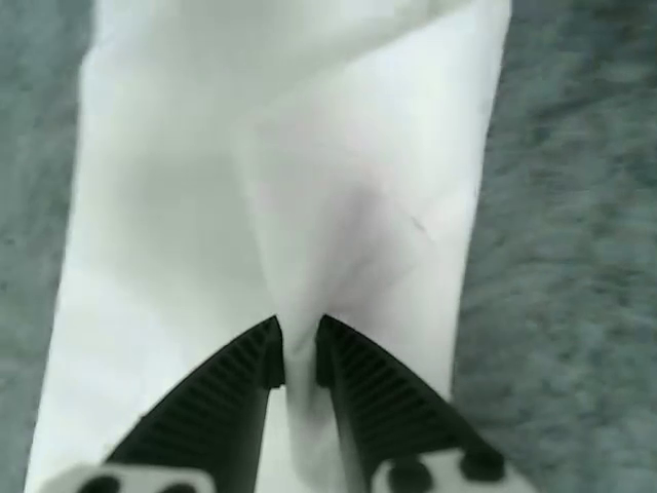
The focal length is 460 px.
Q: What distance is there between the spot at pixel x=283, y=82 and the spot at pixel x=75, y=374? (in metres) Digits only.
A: 0.125
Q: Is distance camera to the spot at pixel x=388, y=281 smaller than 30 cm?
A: yes
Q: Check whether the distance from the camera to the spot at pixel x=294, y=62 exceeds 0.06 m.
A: yes
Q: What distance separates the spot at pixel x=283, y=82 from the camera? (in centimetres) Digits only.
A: 13.9
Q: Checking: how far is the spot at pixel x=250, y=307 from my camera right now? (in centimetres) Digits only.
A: 15.2
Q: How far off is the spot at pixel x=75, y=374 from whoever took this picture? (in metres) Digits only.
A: 0.167
